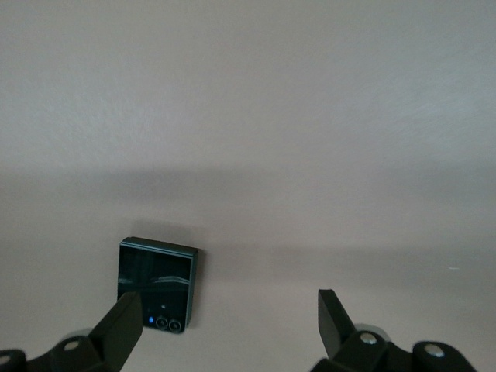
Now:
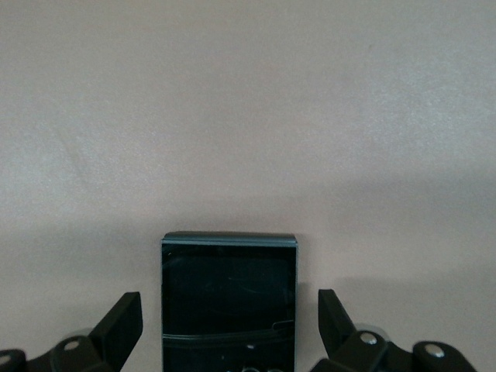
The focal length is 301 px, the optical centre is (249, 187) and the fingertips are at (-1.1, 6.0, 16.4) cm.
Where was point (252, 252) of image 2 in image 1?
[169, 257]
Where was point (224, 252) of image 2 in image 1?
[154, 254]
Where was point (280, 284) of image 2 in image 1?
[181, 275]
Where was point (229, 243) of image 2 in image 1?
[157, 251]
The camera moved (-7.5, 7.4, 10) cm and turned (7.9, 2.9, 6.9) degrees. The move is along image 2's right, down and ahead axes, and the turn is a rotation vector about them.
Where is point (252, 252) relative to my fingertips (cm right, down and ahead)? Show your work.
Match in image 1: (169, 257)
Lens distortion: small
With the camera's turn undone = (169, 257) rotated by (-7.9, -2.9, -6.9) degrees = (161, 315)
Parallax in x = 161 - 252 = -91 px
Pixels from centre = 161 - 249 = -88 px
Depth = (focal length * move right - pixels from centre * move ahead) / parallax = (301 * (-7.5) - (-88) * 10) / (-91) = (-2257.5 - (-880)) / (-91) = -1377.5 / (-91) = 15.1 cm
Right of the camera = (x - centre x) * depth / focal length = (252 - 249) * 15.1 / 301 = 0.2 cm
Down from the camera = (y - centre y) * depth / focal length = (252 - 187) * 15.1 / 301 = 3.3 cm
From the fingertips = (right, down, depth) - fingertips = (0.2, 3.3, 15.1) - (-1.1, 6.0, 16.4) = (1.3, -2.7, -1.3) cm
Would closing now pinch that exact spot? no
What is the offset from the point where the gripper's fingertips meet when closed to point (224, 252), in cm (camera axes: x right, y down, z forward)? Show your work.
Match in image 1: (154, 254)
Lens distortion: small
With the camera's turn undone = (154, 254) rotated by (-7.9, -2.9, -6.9) degrees = (144, 314)
Parallax in x = 144 - 224 = -80 px
Pixels from centre = 144 - 249 = -105 px
Depth = (focal length * move right - pixels from centre * move ahead) / parallax = (301 * (-7.5) - (-105) * 10) / (-80) = (-2257.5 - (-1050)) / (-80) = -1207.5 / (-80) = 15.1 cm
Right of the camera = (x - centre x) * depth / focal length = (224 - 249) * 15.1 / 301 = -1.3 cm
Down from the camera = (y - centre y) * depth / focal length = (252 - 187) * 15.1 / 301 = 3.3 cm
From the fingertips = (right, down, depth) - fingertips = (-1.3, 3.3, 15.1) - (-1.1, 6.0, 16.4) = (-0.2, -2.7, -1.3) cm
Would closing now pinch that exact spot? no
